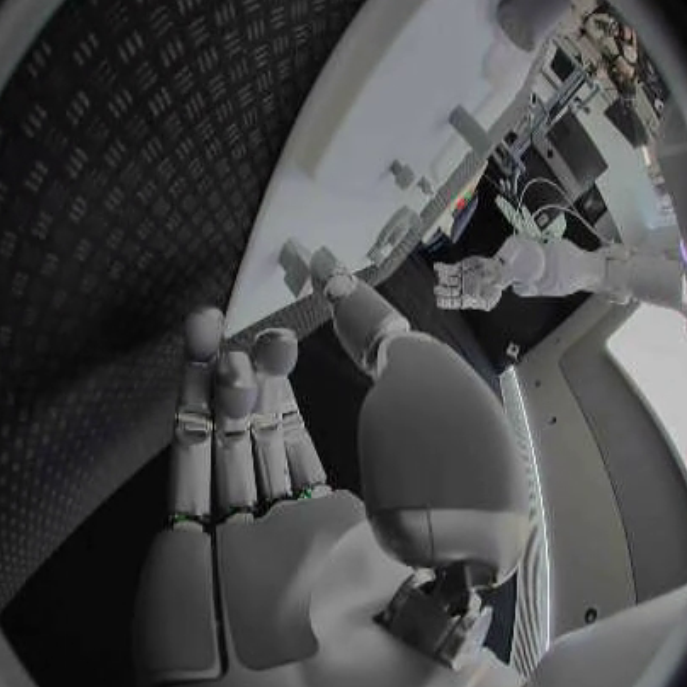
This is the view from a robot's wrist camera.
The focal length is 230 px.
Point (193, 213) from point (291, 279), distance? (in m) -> roughly 0.075 m
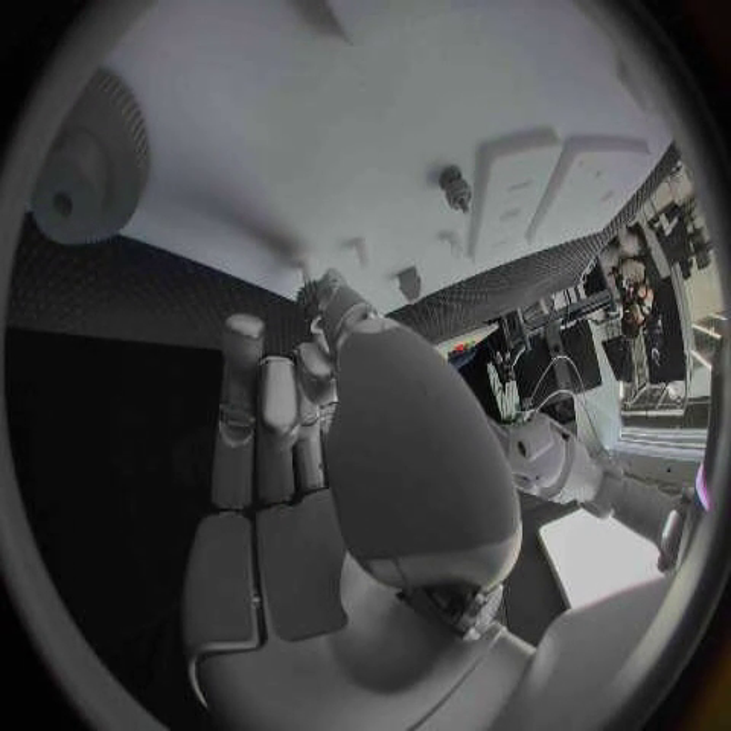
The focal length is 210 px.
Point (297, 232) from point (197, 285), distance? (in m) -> roughly 0.081 m
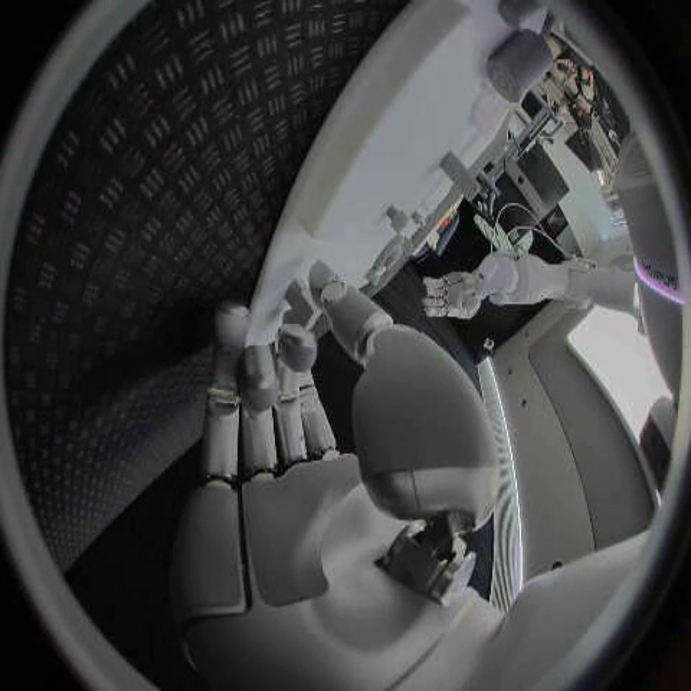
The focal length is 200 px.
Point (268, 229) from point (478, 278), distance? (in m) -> roughly 0.525 m
